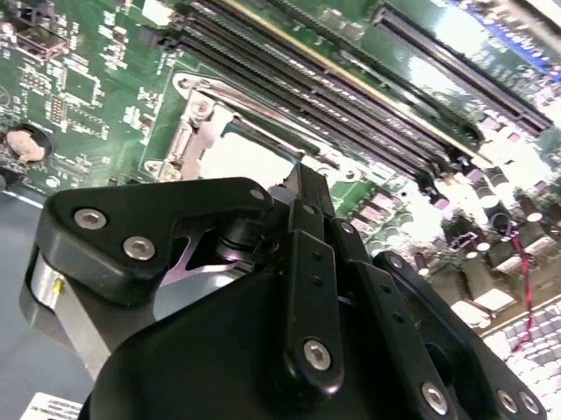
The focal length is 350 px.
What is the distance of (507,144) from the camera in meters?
0.163

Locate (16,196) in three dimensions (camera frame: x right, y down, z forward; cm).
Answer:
(-16.3, -0.7, 21.3)

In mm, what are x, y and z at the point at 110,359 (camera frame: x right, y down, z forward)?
(-27, 24, 56)

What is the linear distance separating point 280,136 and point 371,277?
0.319 feet

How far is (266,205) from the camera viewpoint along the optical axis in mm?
109

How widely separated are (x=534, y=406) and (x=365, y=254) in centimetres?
5.6

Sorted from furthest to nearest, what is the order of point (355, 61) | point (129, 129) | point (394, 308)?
point (129, 129)
point (355, 61)
point (394, 308)

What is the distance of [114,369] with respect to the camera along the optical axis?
0.053 metres

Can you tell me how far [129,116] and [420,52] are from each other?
5.48 inches

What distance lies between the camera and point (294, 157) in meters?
0.176

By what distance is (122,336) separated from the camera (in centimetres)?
6.6

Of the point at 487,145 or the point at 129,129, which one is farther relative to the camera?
the point at 129,129

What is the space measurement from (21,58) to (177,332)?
0.573ft

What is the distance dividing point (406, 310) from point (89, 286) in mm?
73

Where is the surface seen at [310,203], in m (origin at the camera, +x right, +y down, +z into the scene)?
(0.011, -0.002, 0.123)

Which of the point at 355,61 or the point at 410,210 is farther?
the point at 410,210

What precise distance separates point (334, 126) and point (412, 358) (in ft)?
0.379

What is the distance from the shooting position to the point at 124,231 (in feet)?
0.242

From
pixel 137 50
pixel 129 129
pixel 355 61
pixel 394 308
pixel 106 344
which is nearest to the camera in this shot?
pixel 106 344

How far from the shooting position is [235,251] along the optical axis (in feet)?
0.354

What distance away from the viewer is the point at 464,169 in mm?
157

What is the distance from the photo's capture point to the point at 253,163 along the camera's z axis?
0.177 m

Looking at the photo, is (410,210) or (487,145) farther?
(410,210)
